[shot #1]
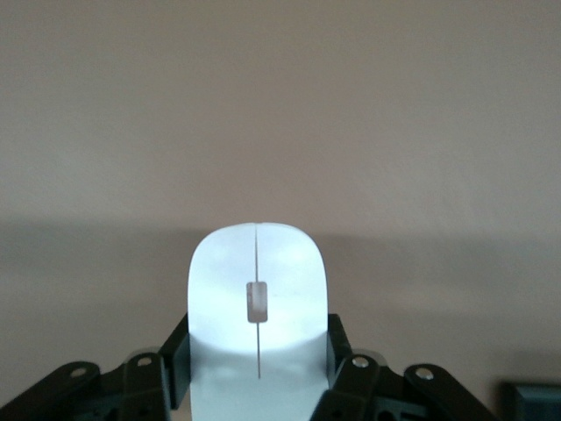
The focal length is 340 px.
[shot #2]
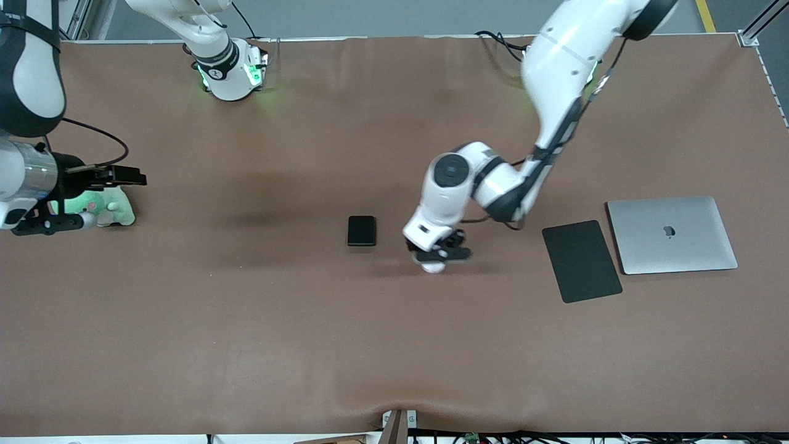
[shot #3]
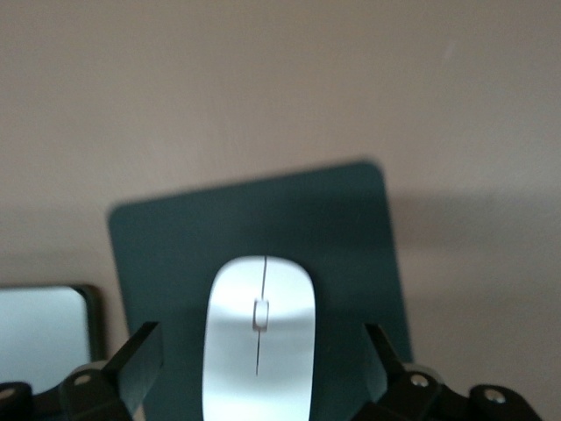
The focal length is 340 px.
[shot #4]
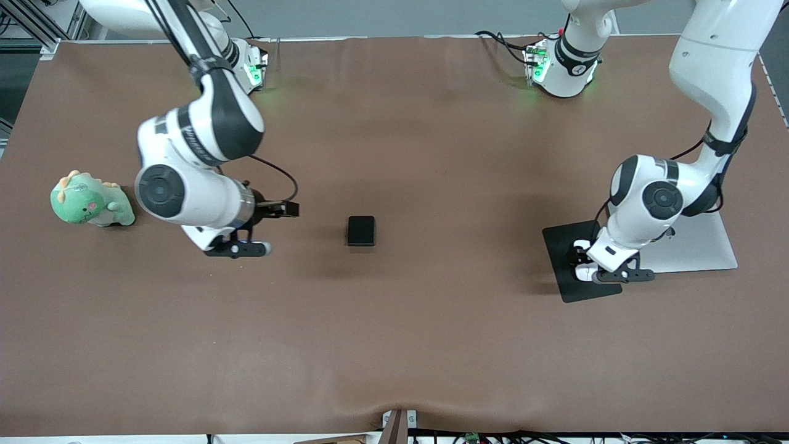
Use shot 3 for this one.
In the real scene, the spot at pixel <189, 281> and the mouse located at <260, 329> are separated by 5.3 centimetres, point to point.
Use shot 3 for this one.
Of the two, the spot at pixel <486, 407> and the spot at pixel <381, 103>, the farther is the spot at pixel <381, 103>.
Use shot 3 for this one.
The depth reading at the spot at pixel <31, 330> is 19.9 centimetres.
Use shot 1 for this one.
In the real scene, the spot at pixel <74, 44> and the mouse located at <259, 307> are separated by 20.4 centimetres, point to point.
